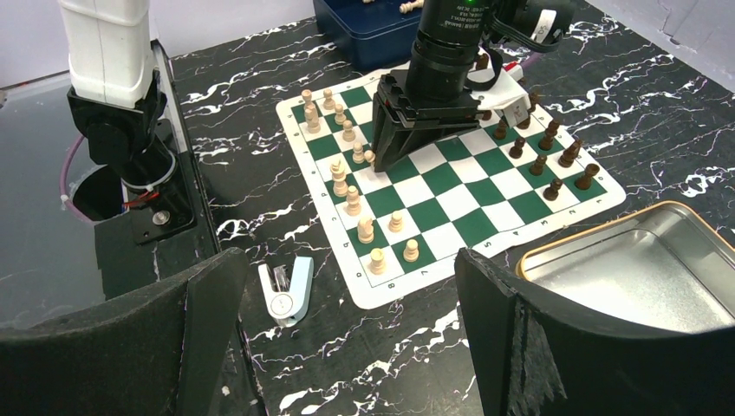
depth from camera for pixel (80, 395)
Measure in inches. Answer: approx. 2.5 in
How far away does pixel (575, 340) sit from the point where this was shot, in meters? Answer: approx. 0.065 m
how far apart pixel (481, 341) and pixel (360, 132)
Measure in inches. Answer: approx. 16.3 in
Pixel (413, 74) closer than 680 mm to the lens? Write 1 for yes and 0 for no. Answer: 1
